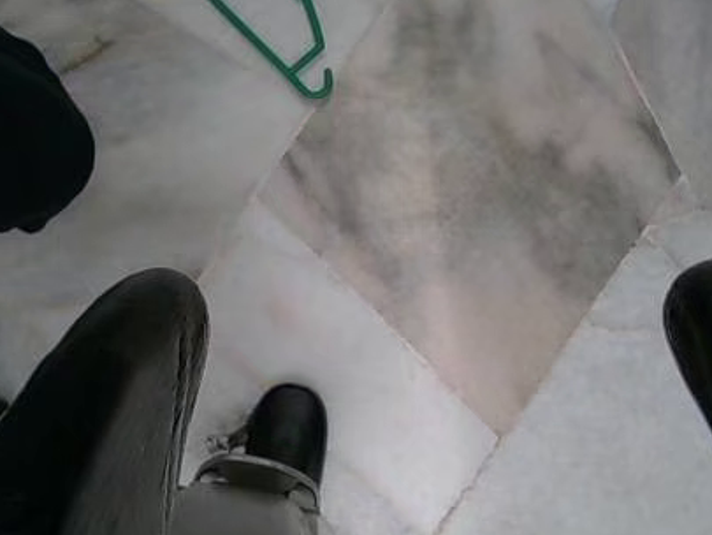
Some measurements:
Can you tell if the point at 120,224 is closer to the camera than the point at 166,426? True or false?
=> false
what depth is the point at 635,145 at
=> about 26.0 inches
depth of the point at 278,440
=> about 23.1 inches
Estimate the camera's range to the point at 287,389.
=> about 24.4 inches
